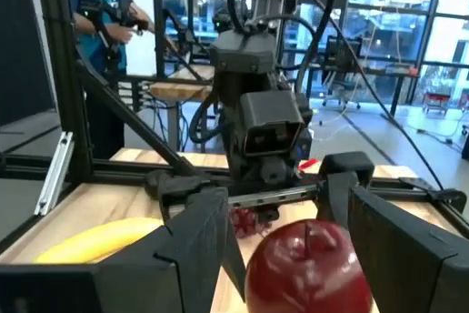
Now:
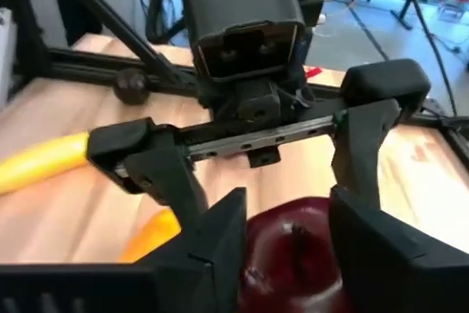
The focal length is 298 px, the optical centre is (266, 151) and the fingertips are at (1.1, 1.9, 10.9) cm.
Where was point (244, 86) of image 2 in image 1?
[265, 159]
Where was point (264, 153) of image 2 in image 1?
[269, 211]
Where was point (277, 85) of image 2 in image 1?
[284, 160]
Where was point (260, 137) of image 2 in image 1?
[269, 195]
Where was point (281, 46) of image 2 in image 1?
[289, 137]
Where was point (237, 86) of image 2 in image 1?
[261, 159]
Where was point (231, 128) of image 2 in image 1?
[251, 187]
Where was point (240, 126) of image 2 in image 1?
[257, 186]
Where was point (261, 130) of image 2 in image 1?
[270, 190]
